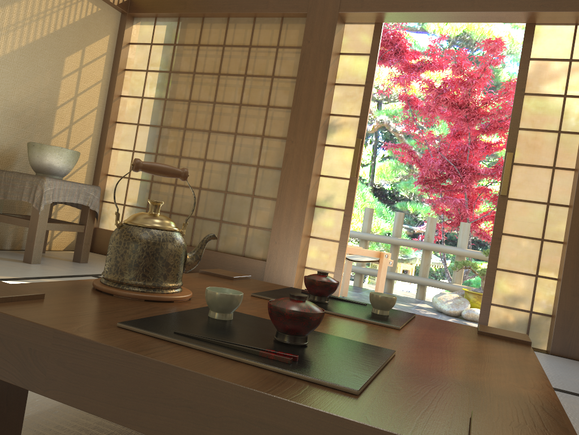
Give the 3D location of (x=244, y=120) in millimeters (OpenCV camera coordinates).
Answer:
(-378, -810, 4215)

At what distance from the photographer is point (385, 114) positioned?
9.89m

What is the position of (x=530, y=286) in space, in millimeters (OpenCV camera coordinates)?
(1656, 472, 3443)

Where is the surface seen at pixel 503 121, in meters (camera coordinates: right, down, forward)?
(2.67, -1.19, 6.25)

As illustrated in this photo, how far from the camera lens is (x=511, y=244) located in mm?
3506

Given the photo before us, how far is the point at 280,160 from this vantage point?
4.07 m

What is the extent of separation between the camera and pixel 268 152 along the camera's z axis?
13.5 ft

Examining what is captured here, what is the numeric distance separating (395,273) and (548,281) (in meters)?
2.87

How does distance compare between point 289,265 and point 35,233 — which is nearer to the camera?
point 35,233

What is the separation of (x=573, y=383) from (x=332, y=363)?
7.33 ft

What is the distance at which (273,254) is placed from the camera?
155 inches

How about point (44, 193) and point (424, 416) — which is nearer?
point (424, 416)

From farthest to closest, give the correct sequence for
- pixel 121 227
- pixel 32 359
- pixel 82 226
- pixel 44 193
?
1. pixel 82 226
2. pixel 44 193
3. pixel 121 227
4. pixel 32 359

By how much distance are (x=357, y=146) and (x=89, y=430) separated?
3.09 metres

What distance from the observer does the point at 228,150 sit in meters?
4.25

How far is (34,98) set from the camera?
155 inches

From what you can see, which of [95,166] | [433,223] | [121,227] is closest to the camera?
[121,227]

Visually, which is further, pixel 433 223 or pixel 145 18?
pixel 433 223

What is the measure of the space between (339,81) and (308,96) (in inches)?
12.8

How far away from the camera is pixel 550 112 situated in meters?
3.48

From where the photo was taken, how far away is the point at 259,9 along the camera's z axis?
13.6 ft

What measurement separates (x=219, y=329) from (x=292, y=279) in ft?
9.87

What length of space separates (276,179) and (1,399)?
3.29 m
